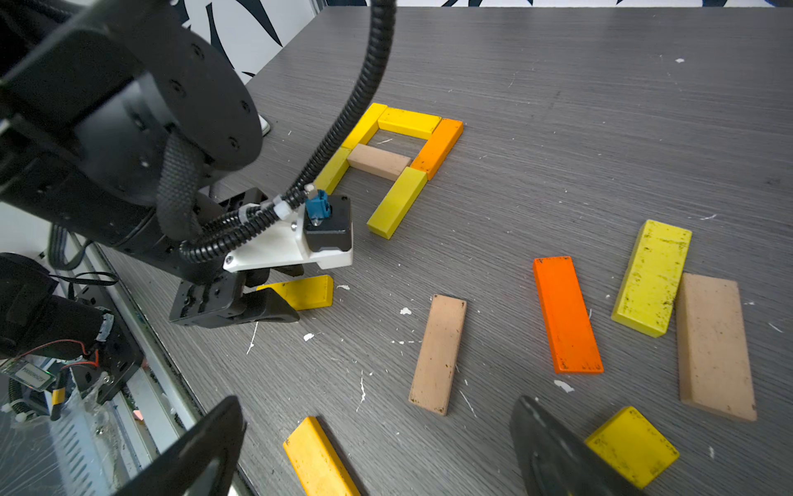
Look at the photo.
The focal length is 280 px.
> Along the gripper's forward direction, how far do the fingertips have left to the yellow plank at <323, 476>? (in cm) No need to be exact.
6 cm
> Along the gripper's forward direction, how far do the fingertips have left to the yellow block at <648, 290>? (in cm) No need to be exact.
11 cm
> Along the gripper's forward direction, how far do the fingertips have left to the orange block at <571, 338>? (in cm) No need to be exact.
10 cm
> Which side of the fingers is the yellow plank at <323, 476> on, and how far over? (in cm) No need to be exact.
left: 5 cm
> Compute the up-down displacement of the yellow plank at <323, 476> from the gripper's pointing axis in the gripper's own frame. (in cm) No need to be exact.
down: 16 cm
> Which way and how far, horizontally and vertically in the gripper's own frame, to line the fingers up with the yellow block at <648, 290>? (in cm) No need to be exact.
right: 20 cm, down: 3 cm
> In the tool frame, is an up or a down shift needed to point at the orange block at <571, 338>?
down
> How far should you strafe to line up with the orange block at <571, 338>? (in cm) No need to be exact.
right: 14 cm
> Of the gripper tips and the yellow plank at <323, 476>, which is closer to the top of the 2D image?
the gripper tips
